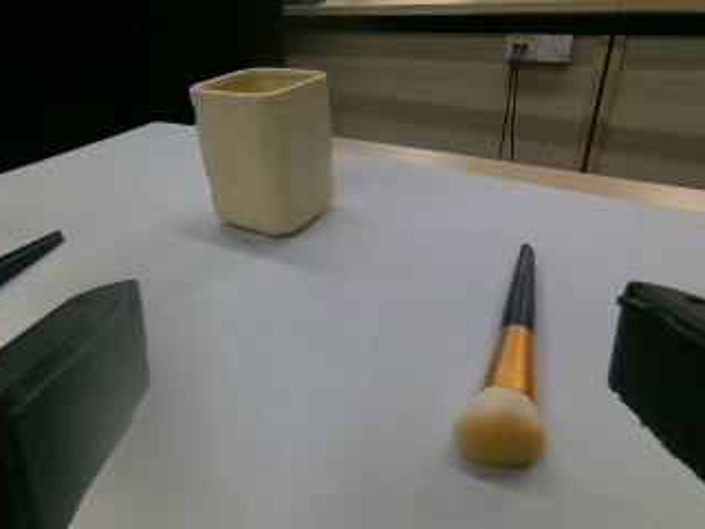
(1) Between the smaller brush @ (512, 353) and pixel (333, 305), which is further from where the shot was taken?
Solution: pixel (333, 305)
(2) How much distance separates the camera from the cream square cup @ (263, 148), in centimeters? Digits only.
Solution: 32.3
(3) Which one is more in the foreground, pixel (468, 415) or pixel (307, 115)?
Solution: pixel (468, 415)
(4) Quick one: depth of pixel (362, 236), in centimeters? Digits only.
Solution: 36.2
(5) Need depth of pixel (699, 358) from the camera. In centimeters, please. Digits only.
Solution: 6.7
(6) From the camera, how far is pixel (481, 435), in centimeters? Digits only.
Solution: 18.9
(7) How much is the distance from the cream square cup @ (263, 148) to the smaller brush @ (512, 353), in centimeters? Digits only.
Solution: 20.5
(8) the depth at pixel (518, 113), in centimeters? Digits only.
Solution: 142.0
